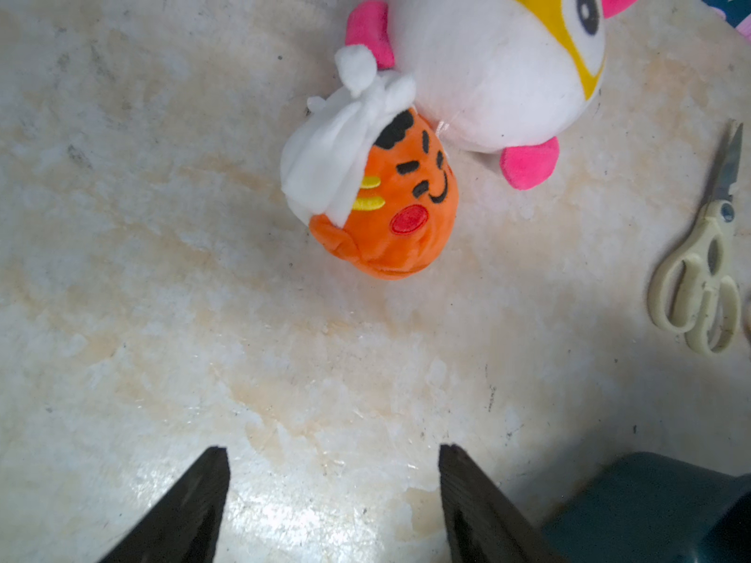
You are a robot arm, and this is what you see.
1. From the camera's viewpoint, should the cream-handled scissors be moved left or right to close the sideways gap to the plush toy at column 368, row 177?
Left.
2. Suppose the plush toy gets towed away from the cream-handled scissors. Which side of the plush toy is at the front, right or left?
Left.
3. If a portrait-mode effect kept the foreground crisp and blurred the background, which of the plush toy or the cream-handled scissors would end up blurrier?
The cream-handled scissors.
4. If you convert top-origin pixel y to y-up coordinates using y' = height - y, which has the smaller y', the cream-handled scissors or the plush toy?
The cream-handled scissors.
